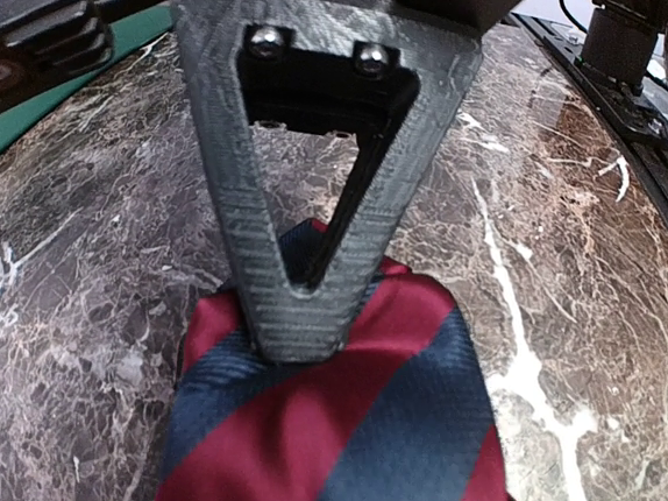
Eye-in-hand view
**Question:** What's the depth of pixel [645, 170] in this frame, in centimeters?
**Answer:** 20.3

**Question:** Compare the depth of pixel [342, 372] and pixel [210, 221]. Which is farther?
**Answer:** pixel [210, 221]

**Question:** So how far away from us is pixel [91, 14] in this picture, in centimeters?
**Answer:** 7.1

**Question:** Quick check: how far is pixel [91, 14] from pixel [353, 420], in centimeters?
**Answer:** 10.4

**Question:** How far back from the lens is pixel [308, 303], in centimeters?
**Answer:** 7.9

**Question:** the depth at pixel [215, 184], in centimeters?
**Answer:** 7.2

